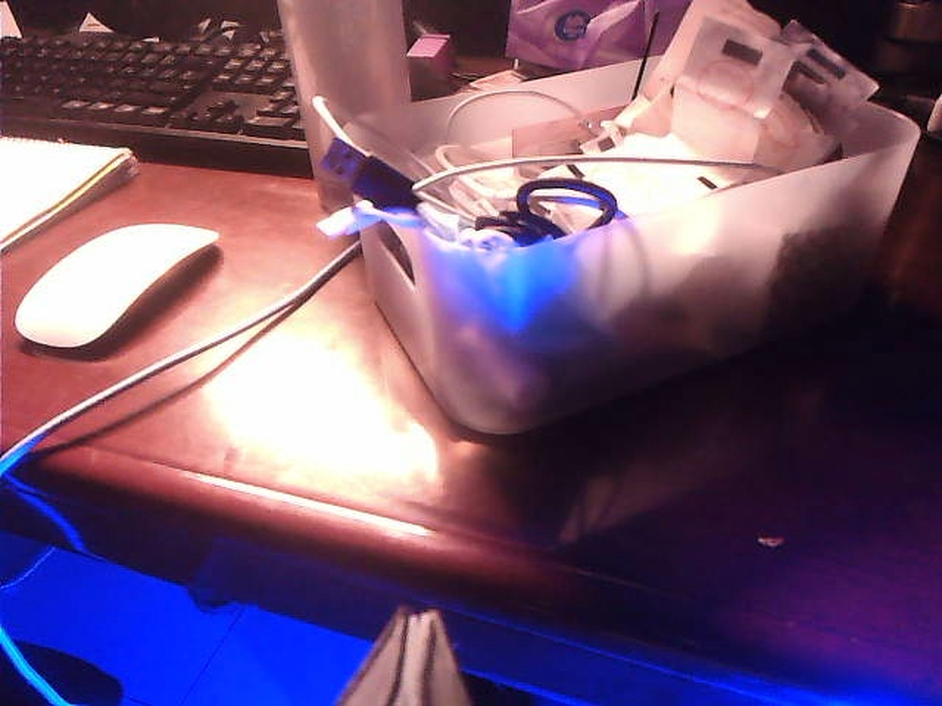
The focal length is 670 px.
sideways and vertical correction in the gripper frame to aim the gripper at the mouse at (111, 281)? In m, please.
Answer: 0.183 m left and 0.054 m down
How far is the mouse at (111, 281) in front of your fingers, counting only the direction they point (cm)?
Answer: about 25.2 cm
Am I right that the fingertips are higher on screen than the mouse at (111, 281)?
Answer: no
